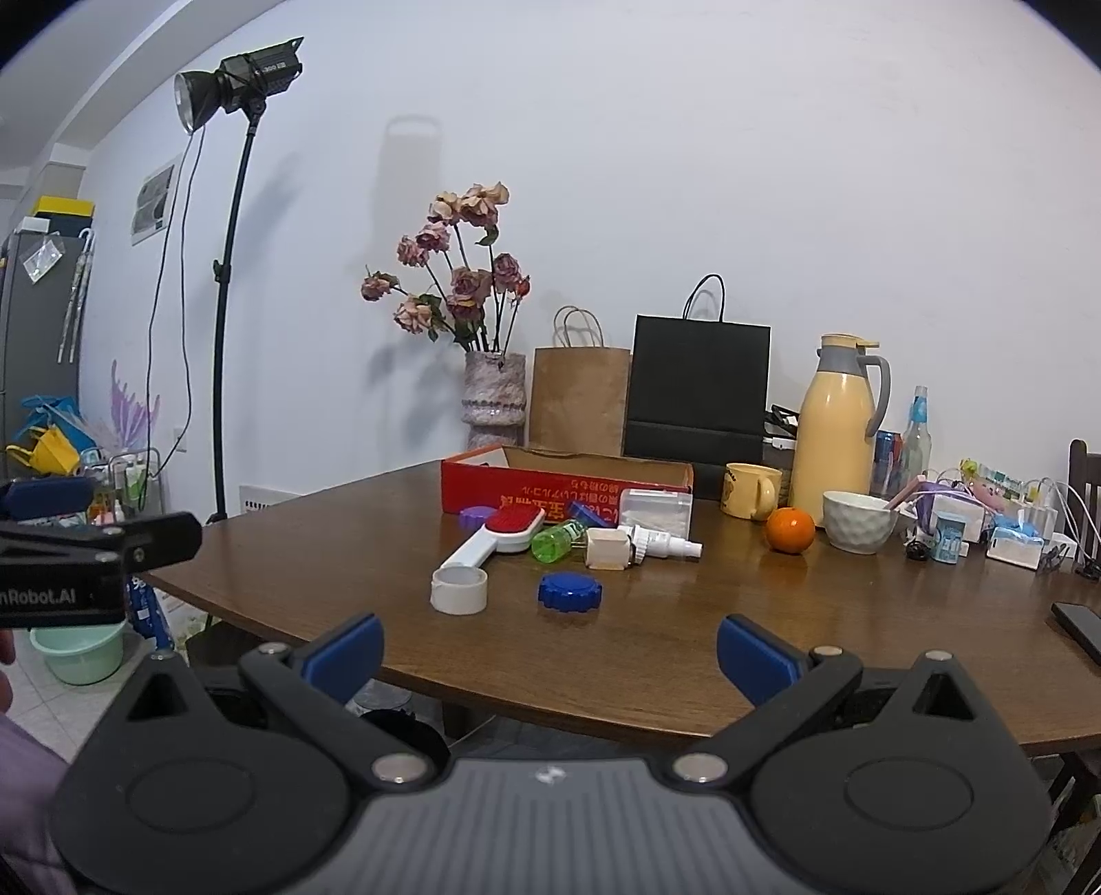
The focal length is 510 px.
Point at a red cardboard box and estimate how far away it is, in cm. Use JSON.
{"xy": [487, 476], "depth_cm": 66.0}
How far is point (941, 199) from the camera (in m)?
0.72
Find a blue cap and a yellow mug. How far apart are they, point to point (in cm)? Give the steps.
Blue cap: at (568, 591), depth ≈ 41.1 cm
Yellow mug: at (751, 489), depth ≈ 75.3 cm
Difference in the image plane ≈ 30.7 cm
Depth difference = 75.3 - 41.1 = 34.2 cm
Straight-line distance = √(difference in the image plane² + depth difference²) = √(30.7² + 34.2²) = 46.0 cm
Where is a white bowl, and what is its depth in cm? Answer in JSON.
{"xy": [858, 523], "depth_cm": 58.6}
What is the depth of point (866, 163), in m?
0.77
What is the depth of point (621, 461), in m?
0.84
